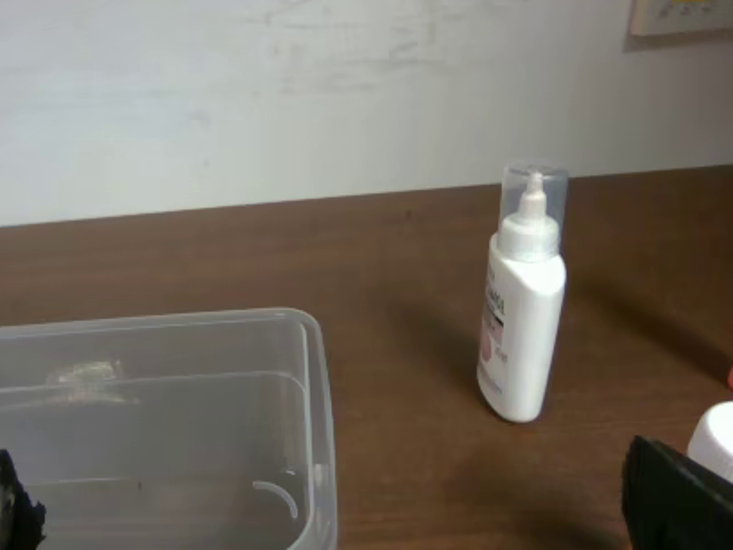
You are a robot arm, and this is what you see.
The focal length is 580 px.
Input: Looking at the picture, what's the actual width of the white pump bottle, in inches? Reply in plain English.
Output: The real-world width of the white pump bottle is close to 1.4 in.
Input: How long does the white pump bottle measure from end to end, in inches? Reply in plain English.
Output: The longest visible dimension of the white pump bottle is 5.5 in.
Input: The white pump bottle — depth, in inches? Reply in plain English.
Output: The picture puts the white pump bottle at a depth of 11.1 in.
